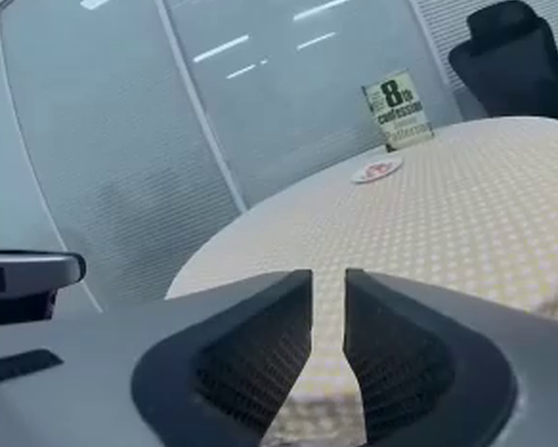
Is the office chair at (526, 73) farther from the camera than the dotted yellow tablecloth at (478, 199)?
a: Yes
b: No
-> a: Yes
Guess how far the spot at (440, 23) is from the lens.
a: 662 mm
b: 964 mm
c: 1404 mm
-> b: 964 mm
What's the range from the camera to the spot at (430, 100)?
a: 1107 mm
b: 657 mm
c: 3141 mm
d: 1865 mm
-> a: 1107 mm
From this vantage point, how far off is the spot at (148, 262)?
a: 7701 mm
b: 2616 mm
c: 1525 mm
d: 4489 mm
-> c: 1525 mm
